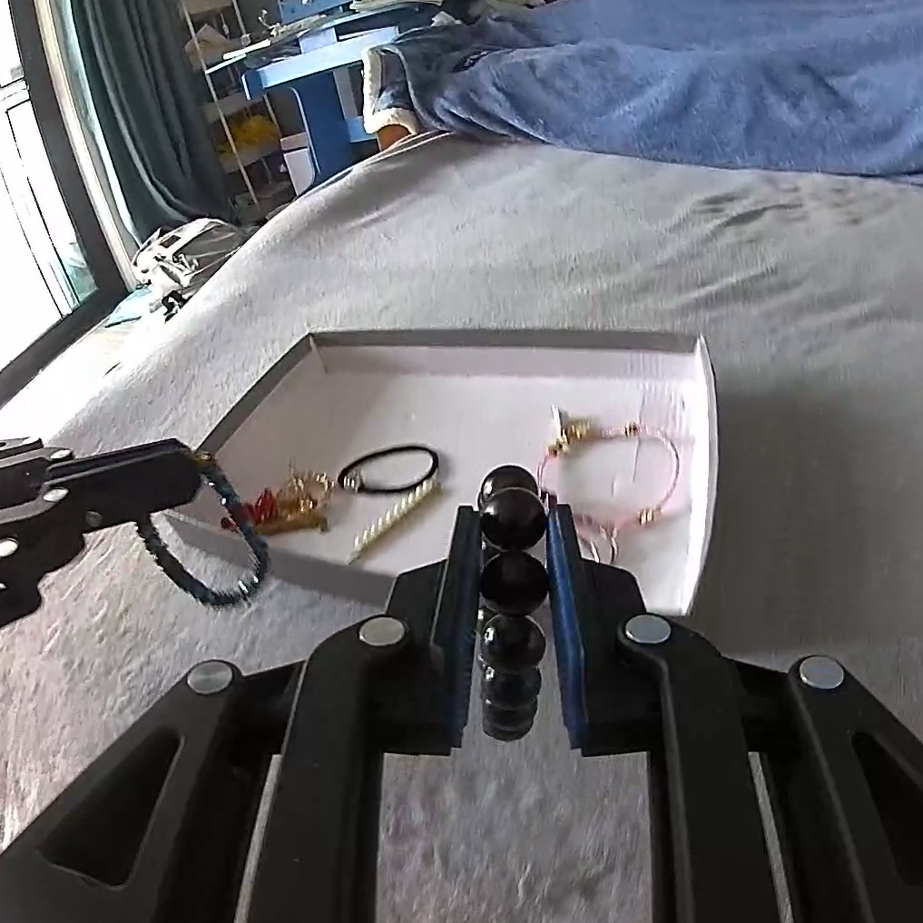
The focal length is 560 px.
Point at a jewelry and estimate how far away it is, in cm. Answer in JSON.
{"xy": [351, 481], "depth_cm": 32.2}
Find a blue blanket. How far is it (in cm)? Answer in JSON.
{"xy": [901, 71], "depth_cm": 61.3}
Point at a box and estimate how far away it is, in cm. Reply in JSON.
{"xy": [482, 398], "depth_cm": 36.7}
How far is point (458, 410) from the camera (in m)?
0.36
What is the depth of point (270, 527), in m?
0.30
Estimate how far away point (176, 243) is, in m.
1.57
